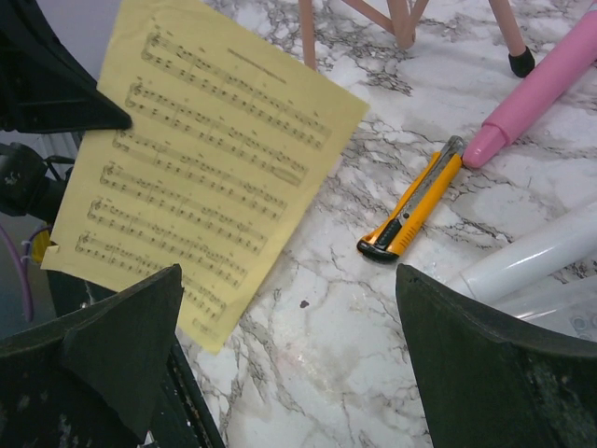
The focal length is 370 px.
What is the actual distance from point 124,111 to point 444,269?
0.302 m

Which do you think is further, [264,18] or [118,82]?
[264,18]

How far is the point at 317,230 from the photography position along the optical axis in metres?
0.388

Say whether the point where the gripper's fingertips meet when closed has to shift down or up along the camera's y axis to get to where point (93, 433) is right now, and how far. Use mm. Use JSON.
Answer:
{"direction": "down", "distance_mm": 30}

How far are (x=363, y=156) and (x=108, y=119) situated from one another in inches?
9.81

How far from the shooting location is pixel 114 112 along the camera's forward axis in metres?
0.296

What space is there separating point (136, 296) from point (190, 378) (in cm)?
31.2

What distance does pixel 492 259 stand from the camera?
28.1 cm

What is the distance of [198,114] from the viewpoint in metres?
0.303

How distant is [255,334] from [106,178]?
0.666 feet

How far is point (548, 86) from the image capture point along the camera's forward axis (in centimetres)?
31.4

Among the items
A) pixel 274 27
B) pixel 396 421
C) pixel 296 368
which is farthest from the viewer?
pixel 274 27

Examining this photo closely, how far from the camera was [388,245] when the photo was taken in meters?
0.329

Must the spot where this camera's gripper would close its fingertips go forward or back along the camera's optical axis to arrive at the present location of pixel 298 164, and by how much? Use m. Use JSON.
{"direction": "forward", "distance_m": 0.185}

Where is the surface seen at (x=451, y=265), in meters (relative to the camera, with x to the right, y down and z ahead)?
(0.131, 0.034, 0.317)

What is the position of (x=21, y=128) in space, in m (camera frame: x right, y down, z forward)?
(-0.226, -0.080, 0.292)

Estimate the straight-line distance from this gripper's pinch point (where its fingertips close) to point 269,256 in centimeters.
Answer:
22.8

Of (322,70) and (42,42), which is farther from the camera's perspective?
(322,70)

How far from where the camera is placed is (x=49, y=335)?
0.263 feet

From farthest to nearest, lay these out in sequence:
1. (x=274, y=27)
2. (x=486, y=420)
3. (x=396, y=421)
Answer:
(x=274, y=27) → (x=396, y=421) → (x=486, y=420)

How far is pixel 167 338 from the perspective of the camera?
132mm

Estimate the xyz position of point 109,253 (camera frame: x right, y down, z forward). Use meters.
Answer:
(-0.184, 0.026, 0.349)

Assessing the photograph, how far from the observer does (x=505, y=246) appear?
287 mm

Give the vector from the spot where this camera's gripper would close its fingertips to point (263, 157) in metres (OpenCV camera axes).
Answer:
(-0.028, -0.082, 0.179)

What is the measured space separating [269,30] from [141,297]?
0.565m

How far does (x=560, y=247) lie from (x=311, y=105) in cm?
21.8

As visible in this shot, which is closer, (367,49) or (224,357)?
(224,357)
